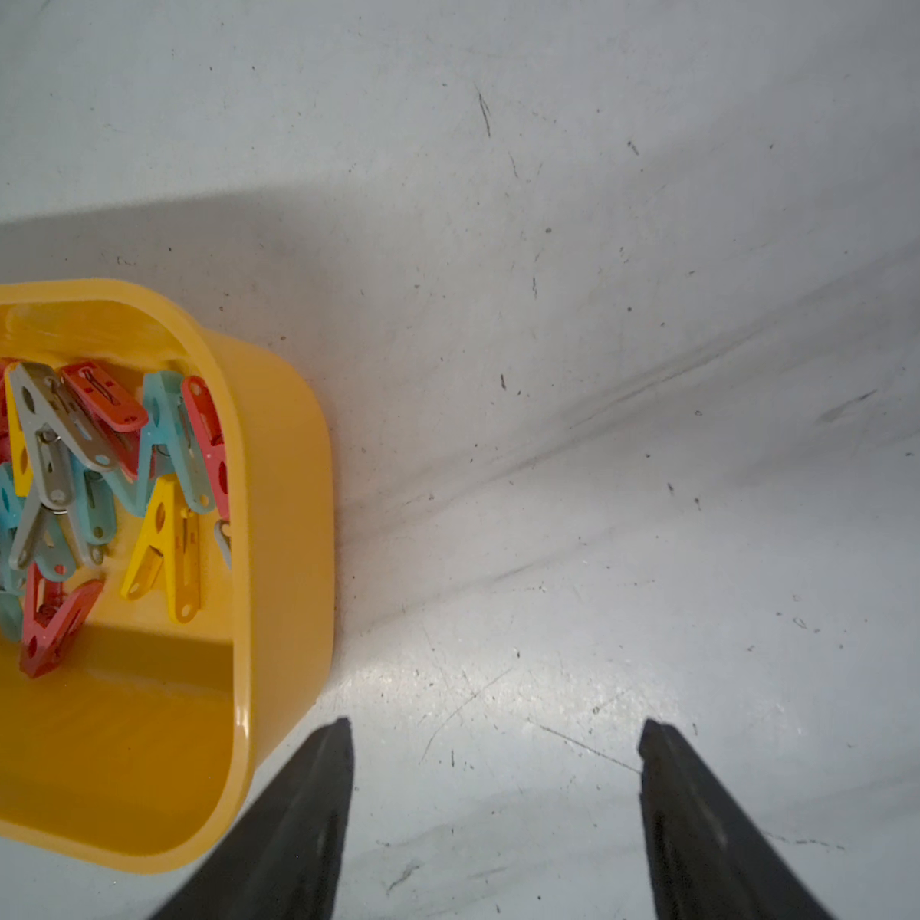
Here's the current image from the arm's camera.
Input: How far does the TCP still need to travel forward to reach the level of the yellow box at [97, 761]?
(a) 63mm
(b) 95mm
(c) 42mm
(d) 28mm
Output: (a)
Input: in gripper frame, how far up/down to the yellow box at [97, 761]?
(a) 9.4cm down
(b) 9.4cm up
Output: (a)
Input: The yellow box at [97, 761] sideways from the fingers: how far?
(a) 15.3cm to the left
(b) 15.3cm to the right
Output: (a)
